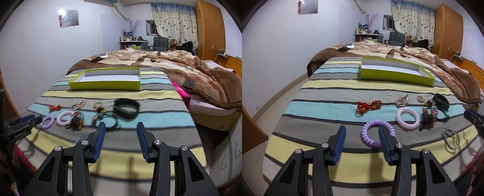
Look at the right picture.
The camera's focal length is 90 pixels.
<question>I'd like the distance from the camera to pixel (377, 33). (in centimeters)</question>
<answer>~203.0 centimeters</answer>
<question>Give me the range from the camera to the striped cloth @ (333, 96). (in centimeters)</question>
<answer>~20.8 centimeters</answer>
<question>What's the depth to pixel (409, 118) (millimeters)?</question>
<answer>~165 millimeters</answer>
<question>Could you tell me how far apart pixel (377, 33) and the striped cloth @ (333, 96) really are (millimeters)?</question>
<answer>~2714 millimeters</answer>
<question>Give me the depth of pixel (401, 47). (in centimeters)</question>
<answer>~114.2 centimeters</answer>
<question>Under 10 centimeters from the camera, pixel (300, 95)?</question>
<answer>no</answer>
